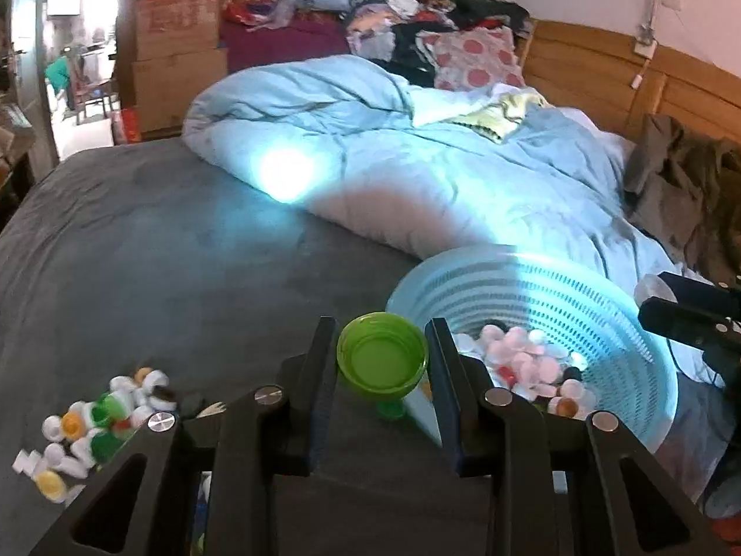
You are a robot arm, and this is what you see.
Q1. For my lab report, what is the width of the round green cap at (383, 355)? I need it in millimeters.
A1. Approximately 31 millimeters.

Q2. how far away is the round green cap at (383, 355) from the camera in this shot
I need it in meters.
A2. Approximately 0.118 meters.

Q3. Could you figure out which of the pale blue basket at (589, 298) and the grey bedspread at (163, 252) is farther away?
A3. The grey bedspread.

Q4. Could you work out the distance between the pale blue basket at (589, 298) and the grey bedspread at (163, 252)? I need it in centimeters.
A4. Approximately 69.7 centimeters.

